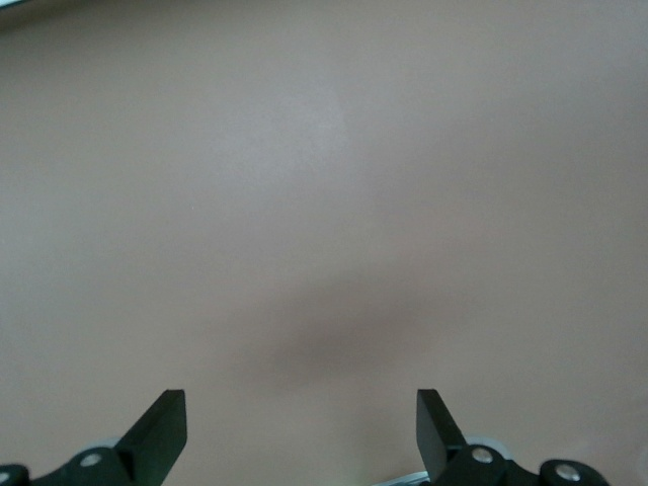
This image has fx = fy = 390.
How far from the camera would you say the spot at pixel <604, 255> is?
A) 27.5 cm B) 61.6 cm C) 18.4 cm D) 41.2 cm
B)
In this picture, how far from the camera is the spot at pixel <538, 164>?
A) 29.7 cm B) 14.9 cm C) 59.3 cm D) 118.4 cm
C)
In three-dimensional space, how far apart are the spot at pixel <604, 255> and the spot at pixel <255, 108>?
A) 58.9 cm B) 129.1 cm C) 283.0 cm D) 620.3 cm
A)
